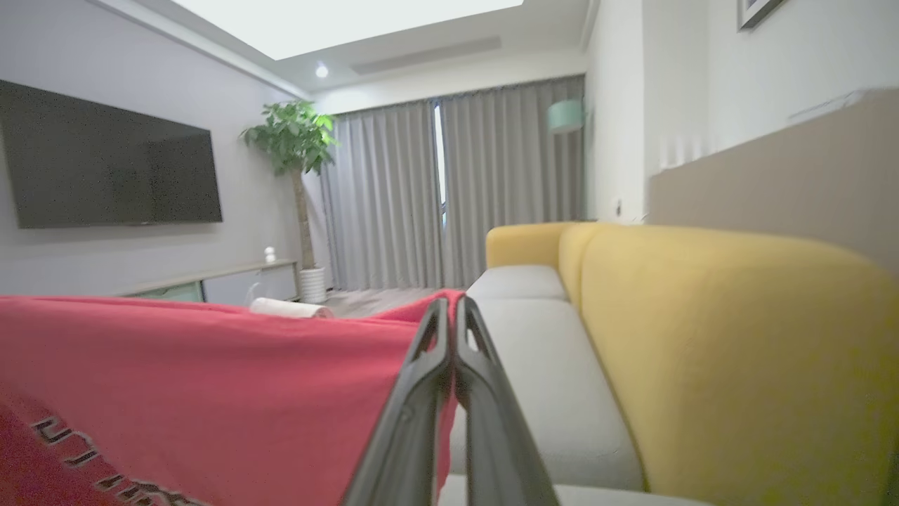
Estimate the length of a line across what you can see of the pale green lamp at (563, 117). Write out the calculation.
Real size ~ 27.5 cm
Opposite edges: (548, 120), (582, 114)
Size in the image = sqrt((582 - 548)**2 + (120 - 114)**2) = 35 px
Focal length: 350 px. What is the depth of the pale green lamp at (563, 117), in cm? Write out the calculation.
Depth = focal length * real size / size in the image = 350 * 27.5 / 35 = 275.0 cm
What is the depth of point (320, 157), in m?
3.184
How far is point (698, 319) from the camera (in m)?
0.482
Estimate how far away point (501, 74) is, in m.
3.323
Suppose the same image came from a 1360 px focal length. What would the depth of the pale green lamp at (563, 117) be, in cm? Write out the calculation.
Depth = focal length * real size / size in the image = 1360 * 27.5 / 35 = 1068.6 cm
